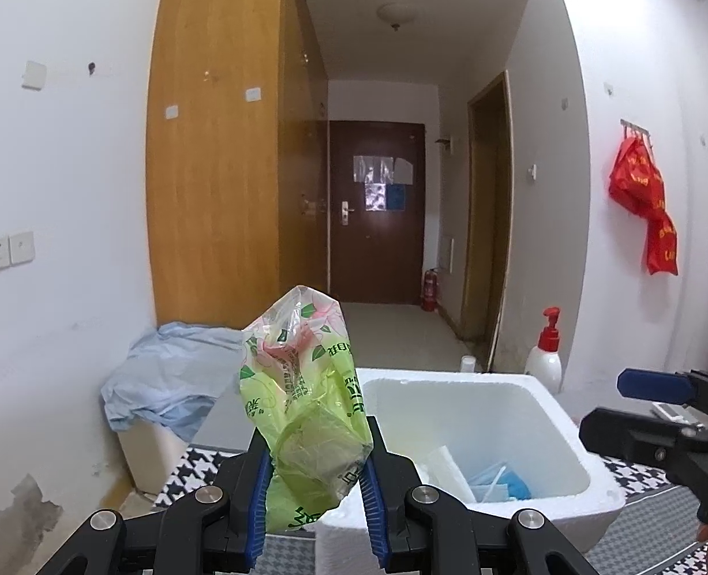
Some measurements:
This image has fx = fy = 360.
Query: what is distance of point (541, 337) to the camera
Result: 399 mm.
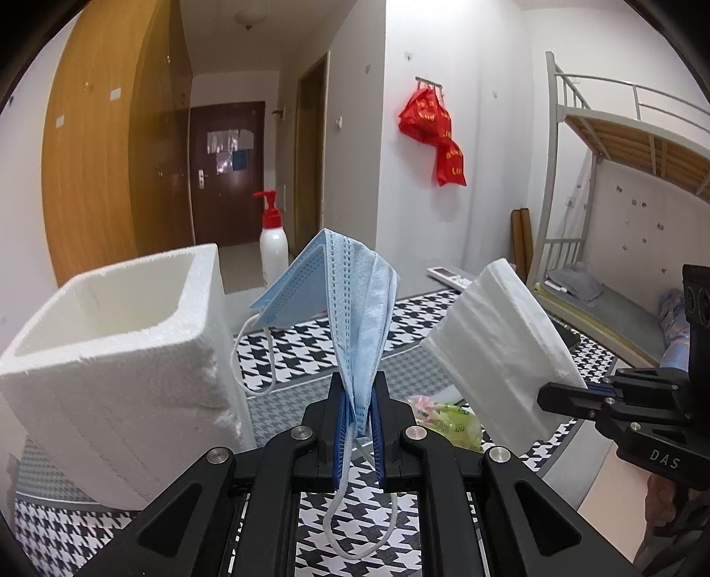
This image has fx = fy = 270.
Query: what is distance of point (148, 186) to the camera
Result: 1148 mm.
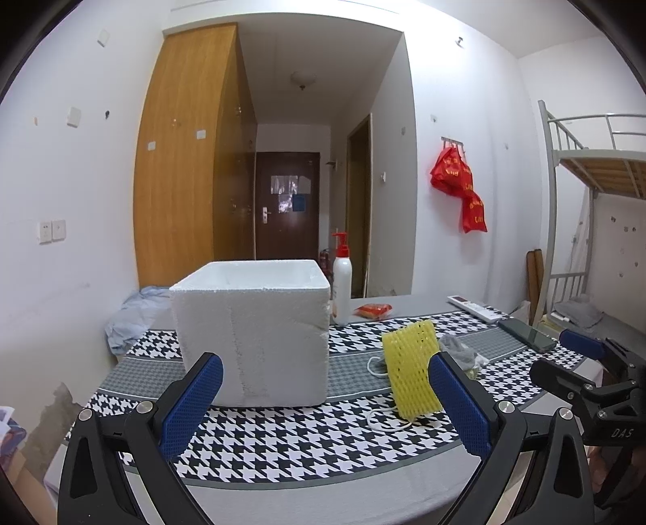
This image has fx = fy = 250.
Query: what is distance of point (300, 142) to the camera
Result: 3608 mm.
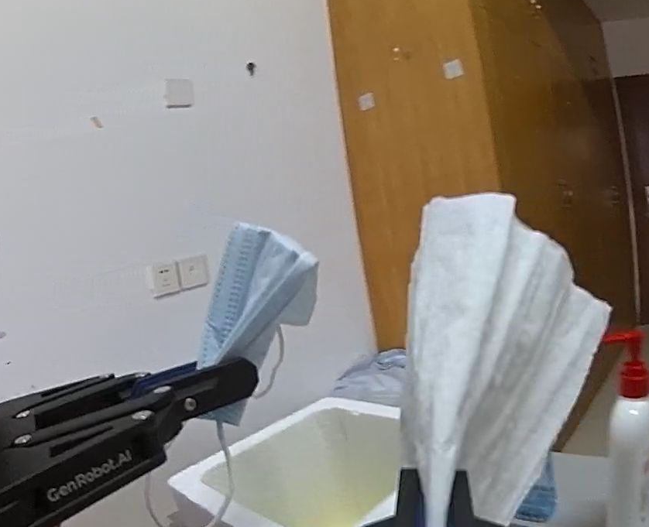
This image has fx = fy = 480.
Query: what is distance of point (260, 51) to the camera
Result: 1521 mm.
